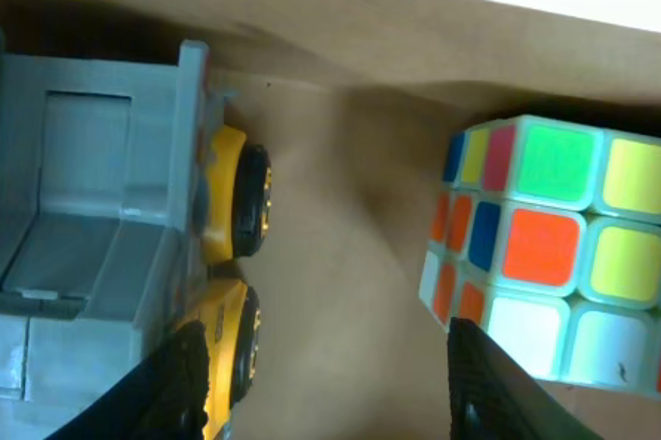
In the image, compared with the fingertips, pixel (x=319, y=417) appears lower.
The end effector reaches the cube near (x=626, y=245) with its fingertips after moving 7 cm right, 1 cm up and 2 cm forward.
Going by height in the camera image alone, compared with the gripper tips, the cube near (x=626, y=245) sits higher.
